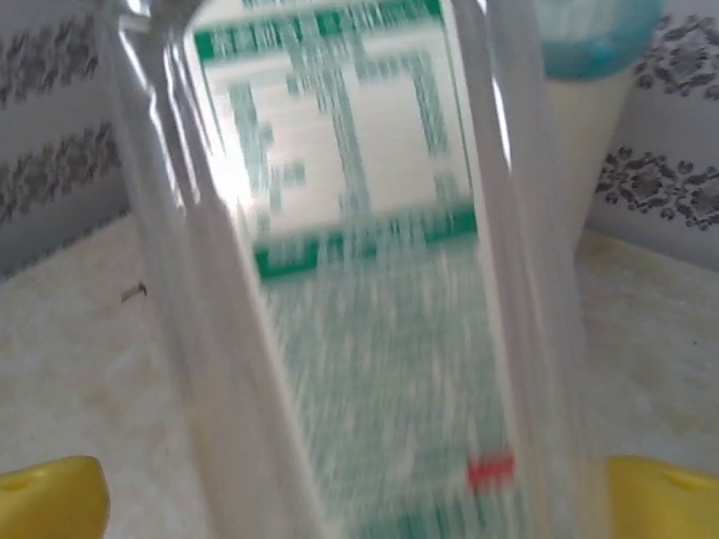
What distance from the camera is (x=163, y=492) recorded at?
0.41 m

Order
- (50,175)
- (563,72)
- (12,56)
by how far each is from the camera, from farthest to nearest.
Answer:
(50,175) > (12,56) > (563,72)

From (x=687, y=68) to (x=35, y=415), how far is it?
69.0 cm

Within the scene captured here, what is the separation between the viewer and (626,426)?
426mm

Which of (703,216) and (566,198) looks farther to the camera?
(703,216)

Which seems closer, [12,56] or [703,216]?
[703,216]

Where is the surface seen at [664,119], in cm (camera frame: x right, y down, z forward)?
(30.6, -15.1, 53.2)

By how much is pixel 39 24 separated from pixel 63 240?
28.4 cm

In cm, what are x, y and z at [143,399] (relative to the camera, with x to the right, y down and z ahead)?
(-20.2, 12.1, 48.0)

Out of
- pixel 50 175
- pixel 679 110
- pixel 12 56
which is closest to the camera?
pixel 679 110

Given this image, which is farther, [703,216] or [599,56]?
[703,216]

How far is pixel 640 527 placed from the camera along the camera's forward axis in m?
0.08

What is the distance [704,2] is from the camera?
46.5 cm

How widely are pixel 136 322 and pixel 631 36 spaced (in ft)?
1.68

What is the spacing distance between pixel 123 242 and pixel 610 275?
1.948ft

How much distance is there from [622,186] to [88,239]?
0.67m

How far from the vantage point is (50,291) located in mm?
615

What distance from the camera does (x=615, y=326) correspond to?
0.51 metres

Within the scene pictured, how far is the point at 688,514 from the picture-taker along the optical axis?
2.76 inches

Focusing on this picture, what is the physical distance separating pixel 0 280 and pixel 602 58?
2.496ft

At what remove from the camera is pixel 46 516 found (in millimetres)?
75

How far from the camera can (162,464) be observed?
425mm

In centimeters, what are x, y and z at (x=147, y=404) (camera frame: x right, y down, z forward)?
(-19.5, 12.5, 47.4)
